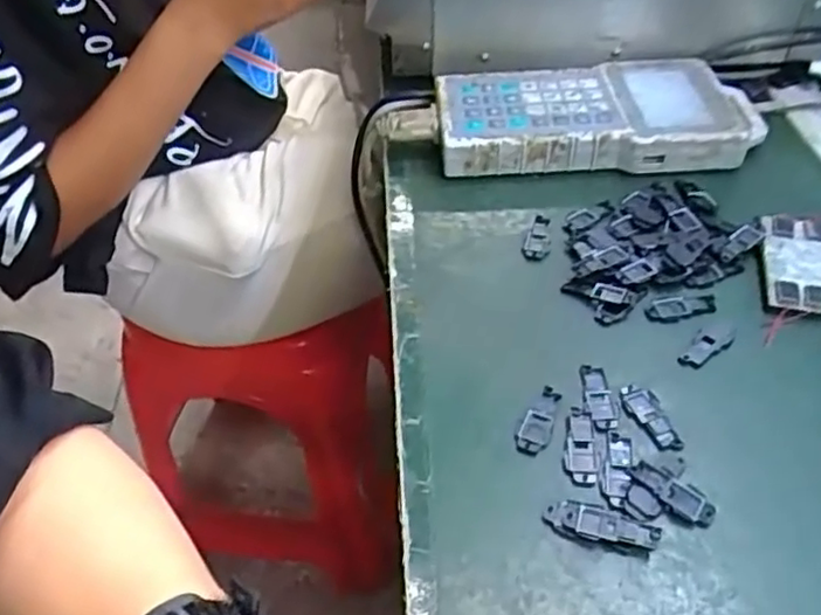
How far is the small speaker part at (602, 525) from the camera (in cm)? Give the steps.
Endpoints: (543, 512), (660, 540)
Actual span ≈ 5.3 cm
Span in pixels = √((660 − 543)² + (540 − 512)²) = 120 px
Focal length ≈ 760 px
Depth = focal length × actual span ÷ span in pixels = 760 × 5.3 ÷ 120 = 33.6 cm
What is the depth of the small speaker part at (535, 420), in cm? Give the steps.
Endpoints: (553, 387), (524, 454)
Actual span ≈ 3.5 cm
Span in pixels = √((553 − 524)² + (454 − 387)²) = 73 px
Depth = focal length × actual span ÷ span in pixels = 760 × 3.5 ÷ 73 = 36.4 cm
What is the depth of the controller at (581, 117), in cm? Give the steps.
Endpoints: (439, 127), (758, 113)
Actual span ≈ 23.0 cm
Span in pixels = √((758 − 439)² + (127 − 113)²) = 319 px
Depth = focal length × actual span ÷ span in pixels = 760 × 23.0 ÷ 319 = 54.8 cm
